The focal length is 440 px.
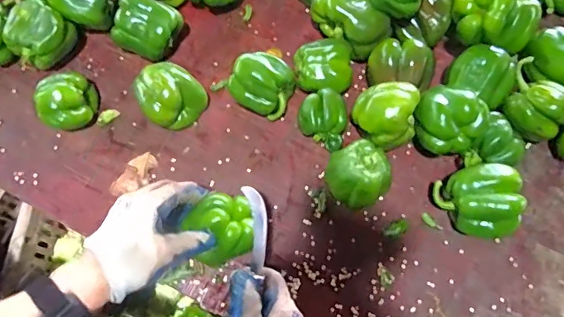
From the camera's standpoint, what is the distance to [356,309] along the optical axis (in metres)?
0.51

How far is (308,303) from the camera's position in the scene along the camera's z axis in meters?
0.51

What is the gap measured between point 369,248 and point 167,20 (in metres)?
0.38

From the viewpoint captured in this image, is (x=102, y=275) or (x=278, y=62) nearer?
(x=102, y=275)

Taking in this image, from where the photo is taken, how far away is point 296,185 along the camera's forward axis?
55.6 centimetres

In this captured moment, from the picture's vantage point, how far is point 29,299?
0.38m

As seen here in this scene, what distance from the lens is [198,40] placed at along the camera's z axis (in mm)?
614

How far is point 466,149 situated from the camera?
0.51 m

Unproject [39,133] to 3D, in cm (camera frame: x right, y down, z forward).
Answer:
(-30.9, -3.2, 56.5)

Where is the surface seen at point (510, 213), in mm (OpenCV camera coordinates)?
(247, 59, 479)

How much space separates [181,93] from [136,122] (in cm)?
8.0

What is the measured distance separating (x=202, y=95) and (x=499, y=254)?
16.10 inches

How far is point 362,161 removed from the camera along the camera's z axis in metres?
0.50

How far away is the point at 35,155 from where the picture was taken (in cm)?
55.8

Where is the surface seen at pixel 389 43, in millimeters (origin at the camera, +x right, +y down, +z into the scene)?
(131, -140, 540)

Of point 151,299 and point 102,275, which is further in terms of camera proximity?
point 151,299

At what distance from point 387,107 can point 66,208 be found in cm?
40.1

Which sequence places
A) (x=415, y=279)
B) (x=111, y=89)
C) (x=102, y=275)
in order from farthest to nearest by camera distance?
1. (x=111, y=89)
2. (x=415, y=279)
3. (x=102, y=275)

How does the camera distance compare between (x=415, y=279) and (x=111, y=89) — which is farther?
(x=111, y=89)

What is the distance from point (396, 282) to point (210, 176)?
0.26m

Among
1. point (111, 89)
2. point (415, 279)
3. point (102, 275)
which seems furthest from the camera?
point (111, 89)

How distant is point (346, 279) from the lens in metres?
0.52

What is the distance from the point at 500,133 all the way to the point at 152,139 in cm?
41.9
